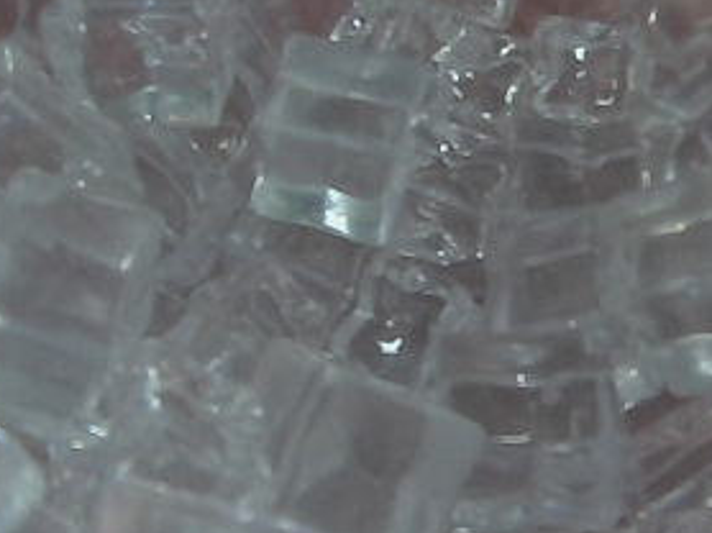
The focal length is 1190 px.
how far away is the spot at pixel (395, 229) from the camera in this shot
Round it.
The camera's distance to the spot at pixel (395, 229) comes out to 18 cm.
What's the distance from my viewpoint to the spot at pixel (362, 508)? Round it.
The z-distance from the camera to the spot at pixel (362, 508) is 13 cm.
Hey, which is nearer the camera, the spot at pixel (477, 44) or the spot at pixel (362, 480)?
In the comparison between the spot at pixel (477, 44) and the spot at pixel (362, 480), the closer to the camera is the spot at pixel (362, 480).
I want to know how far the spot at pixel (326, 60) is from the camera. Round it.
From the lens, the spot at pixel (326, 60) is about 18 cm away.
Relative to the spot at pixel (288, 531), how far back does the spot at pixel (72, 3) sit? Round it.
From the viewpoint, the spot at pixel (72, 3) is farther than the spot at pixel (288, 531) by approximately 6 cm.
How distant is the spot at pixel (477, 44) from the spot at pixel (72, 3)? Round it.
The spot at pixel (477, 44) lies at a distance from the spot at pixel (72, 3) of about 6 cm.
